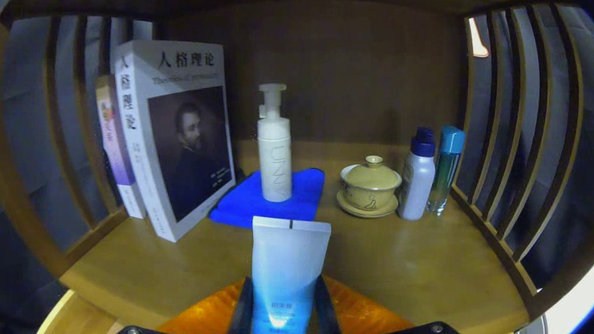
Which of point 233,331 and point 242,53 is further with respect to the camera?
point 242,53

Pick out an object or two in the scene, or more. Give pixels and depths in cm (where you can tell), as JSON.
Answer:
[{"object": "white pump bottle", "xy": [275, 148], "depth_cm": 30.8}, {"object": "wooden countertop", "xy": [417, 272], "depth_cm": 21.8}, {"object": "dark wooden back panel", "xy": [350, 69], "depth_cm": 34.9}, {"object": "lidded ceramic cup", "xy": [369, 185], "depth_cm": 29.2}, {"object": "tube", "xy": [286, 287], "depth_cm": 11.7}, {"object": "slatted wooden side rail", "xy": [58, 133]}]

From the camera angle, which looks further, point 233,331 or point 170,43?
point 170,43

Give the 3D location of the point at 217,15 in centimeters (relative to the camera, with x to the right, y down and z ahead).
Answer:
(-12.7, -29.4, 32.0)

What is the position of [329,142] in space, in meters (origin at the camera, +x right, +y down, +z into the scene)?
(0.054, -0.047, 0.405)

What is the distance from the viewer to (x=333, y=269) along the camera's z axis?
9.16 inches

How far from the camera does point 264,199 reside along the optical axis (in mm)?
335

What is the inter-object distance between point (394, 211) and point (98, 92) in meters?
0.45

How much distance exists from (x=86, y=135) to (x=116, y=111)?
5.5 cm

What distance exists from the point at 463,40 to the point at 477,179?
0.26 meters

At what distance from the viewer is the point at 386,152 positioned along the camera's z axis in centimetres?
40.2

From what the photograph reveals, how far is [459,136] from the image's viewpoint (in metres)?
0.27

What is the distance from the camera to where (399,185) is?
298 mm

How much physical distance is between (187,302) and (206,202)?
0.555 feet

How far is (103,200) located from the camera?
0.26 meters

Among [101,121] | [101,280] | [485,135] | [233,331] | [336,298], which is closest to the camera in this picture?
[233,331]

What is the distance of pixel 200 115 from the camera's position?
0.952 ft

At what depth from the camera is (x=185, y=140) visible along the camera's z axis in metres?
0.27
